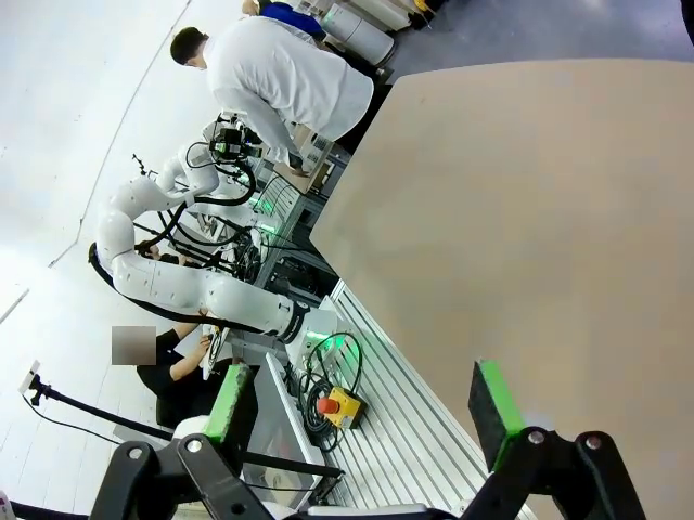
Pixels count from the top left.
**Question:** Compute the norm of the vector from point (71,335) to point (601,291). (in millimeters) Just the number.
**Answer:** 3697

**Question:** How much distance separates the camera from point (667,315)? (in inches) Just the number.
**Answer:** 12.0

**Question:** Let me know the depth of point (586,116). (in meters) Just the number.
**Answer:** 0.482

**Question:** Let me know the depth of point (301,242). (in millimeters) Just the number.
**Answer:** 2408

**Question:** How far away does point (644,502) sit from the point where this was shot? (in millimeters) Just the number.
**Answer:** 244

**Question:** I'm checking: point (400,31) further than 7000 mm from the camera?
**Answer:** no

